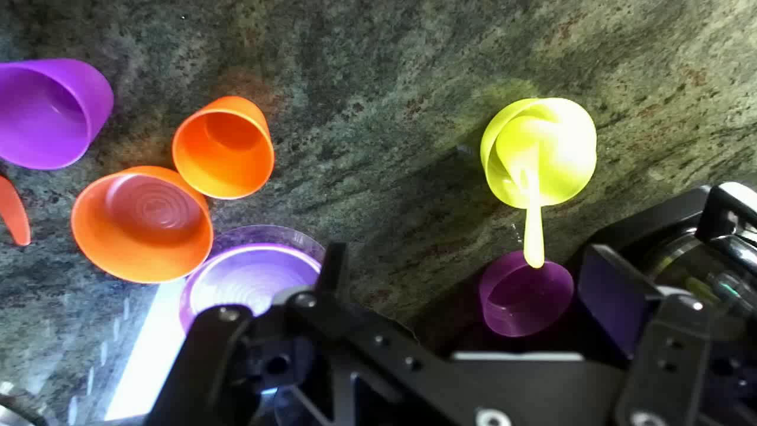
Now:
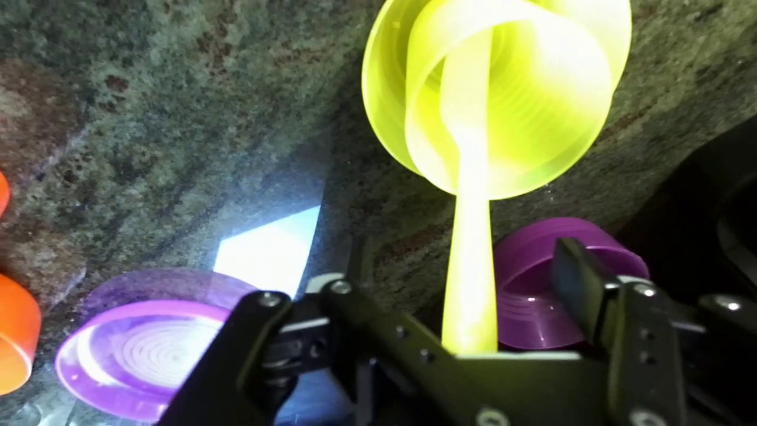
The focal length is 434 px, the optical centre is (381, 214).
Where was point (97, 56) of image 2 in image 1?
[358, 92]
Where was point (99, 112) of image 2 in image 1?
[338, 118]
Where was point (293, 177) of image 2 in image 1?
[409, 185]
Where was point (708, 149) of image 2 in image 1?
[605, 230]
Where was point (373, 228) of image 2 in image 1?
[433, 230]
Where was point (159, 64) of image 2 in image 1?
[383, 106]
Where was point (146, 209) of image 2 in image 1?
[320, 180]
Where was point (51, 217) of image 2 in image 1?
hidden
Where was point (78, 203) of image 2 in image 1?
[286, 164]
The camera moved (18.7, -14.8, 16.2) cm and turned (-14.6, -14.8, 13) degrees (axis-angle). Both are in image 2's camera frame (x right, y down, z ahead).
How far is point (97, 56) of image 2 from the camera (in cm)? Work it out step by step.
Match in image 1: (358, 92)
Lens distortion: small
Corrected for the turn = (358, 92) rotated by (14.6, 14.8, -13) degrees = (430, -45)
Parallax in x = 430 - 97 = 333 px
Pixels from centre = 430 - 381 = 49 px
Depth = (focal length · move right - pixels from centre · move ahead) / parallax = (434 · 18.7 - 49 · 16.2) / 333 = (8115.8 - 793.8) / 333 = 7322 / 333 = 22.0 cm
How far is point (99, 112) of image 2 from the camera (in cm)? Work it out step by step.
Match in image 1: (338, 118)
Lens distortion: small
Corrected for the turn = (338, 118) rotated by (14.6, 14.8, -13) degrees = (416, -7)
Parallax in x = 416 - 99 = 317 px
Pixels from centre = 416 - 381 = 35 px
Depth = (focal length · move right - pixels from centre · move ahead) / parallax = (434 · 18.7 - 35 · 16.2) / 317 = (8115.8 - 567) / 317 = 7548.8 / 317 = 23.8 cm
